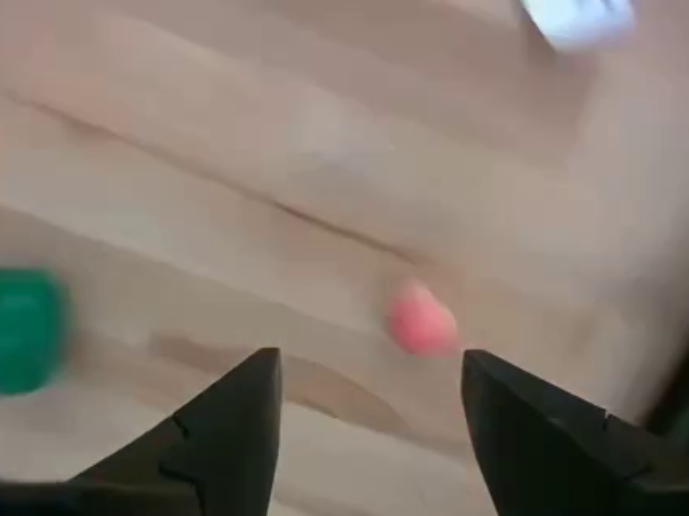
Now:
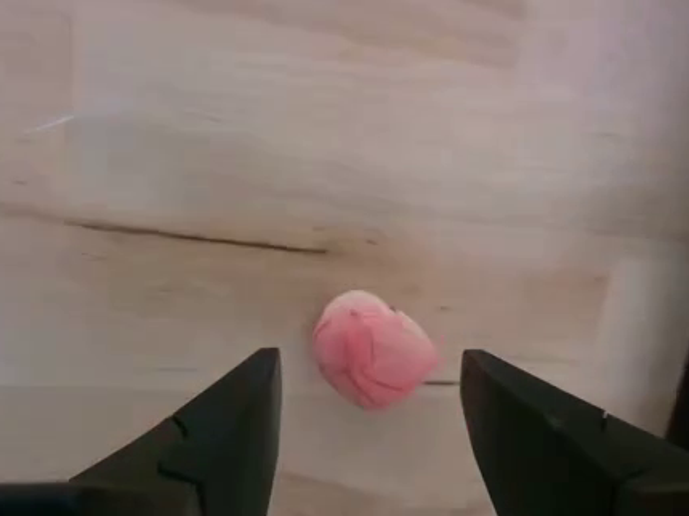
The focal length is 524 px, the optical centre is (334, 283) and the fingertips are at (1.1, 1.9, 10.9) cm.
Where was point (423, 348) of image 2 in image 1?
[450, 325]
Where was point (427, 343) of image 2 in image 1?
[453, 322]
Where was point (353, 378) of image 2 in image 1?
[401, 330]
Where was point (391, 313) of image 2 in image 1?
[434, 298]
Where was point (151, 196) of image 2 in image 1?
[321, 199]
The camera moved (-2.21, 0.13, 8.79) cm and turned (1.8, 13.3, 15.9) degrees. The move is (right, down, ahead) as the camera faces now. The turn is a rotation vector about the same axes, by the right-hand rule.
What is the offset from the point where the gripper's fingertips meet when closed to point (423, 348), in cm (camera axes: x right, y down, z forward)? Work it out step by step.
Match in image 1: (450, 325)
Lens distortion: small
With the camera's turn undone = (450, 325) rotated by (-1.8, -13.3, -15.9) degrees = (337, 324)
Parallax in x = 337 - 423 = -86 px
Pixels from centre = 337 - 334 = 3 px
Depth = (focal length · move right - pixels from centre · move ahead) / parallax = (524 · (-2.21) - 3 · 8.79) / (-86) = (-1158.04 - 26.37) / (-86) = -1184.41 / (-86) = 13.8 cm
Right of the camera = (x - centre x) · depth / focal length = (423 - 334) · 13.8 / 524 = 2.3 cm
Down from the camera = (y - centre y) · depth / focal length = (348 - 283) · 13.8 / 524 = 1.7 cm
From the fingertips = (right, down, depth) - fingertips = (2.3, 1.7, 13.8) - (1.1, 1.9, 10.9) = (1.2, -0.2, 2.9) cm
Between the fingers? no
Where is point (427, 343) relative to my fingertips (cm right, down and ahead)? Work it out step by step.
Match in image 1: (453, 322)
Lens distortion: small
With the camera's turn undone = (453, 322) rotated by (-1.8, -13.3, -15.9) degrees = (339, 320)
Parallax in x = 339 - 427 = -88 px
Pixels from centre = 339 - 334 = 5 px
Depth = (focal length · move right - pixels from centre · move ahead) / parallax = (524 · (-2.21) - 5 · 8.79) / (-88) = (-1158.04 - 43.95) / (-88) = -1201.99 / (-88) = 13.7 cm
Right of the camera = (x - centre x) · depth / focal length = (427 - 334) · 13.7 / 524 = 2.4 cm
Down from the camera = (y - centre y) · depth / focal length = (343 - 283) · 13.7 / 524 = 1.6 cm
From the fingertips = (right, down, depth) - fingertips = (2.4, 1.6, 13.7) - (1.1, 1.9, 10.9) = (1.3, -0.3, 2.8) cm
Between the fingers? no
